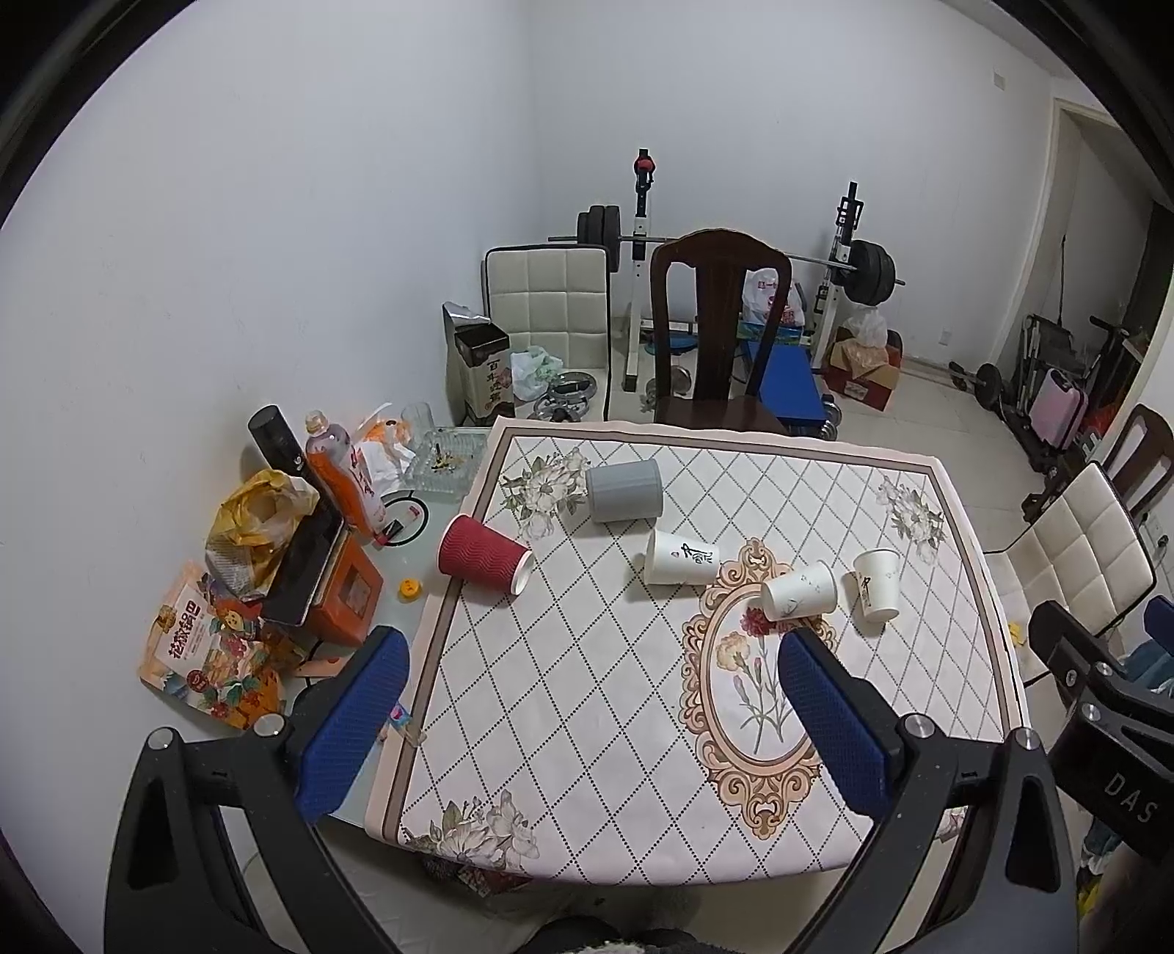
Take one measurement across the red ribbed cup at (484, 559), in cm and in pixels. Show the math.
True size: about 7.5 cm
Edges: (476, 584), (495, 531)
Apparent size = sqrt((495 - 476)^2 + (584 - 531)^2) = 56 px
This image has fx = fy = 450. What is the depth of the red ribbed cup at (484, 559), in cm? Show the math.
Distance = focal length * true size / apparent size = 450 * 7.5 / 56 = 60.3 cm
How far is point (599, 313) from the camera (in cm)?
138.4
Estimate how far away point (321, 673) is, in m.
0.516
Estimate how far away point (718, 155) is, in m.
1.698
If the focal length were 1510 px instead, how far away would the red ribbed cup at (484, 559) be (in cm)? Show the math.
Distance = focal length * true size / apparent size = 1510 * 7.5 / 56 = 202.2 cm
